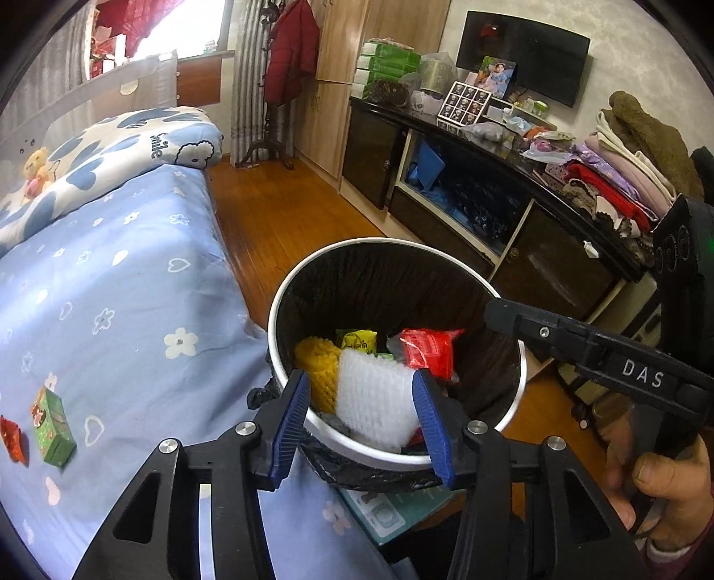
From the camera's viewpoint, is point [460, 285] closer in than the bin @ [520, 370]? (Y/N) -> N
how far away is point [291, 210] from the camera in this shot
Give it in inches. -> 56.1
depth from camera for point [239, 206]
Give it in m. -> 1.394
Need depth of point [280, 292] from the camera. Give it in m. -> 0.192
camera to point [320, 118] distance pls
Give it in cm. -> 146.2
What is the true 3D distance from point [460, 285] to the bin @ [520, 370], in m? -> 0.105
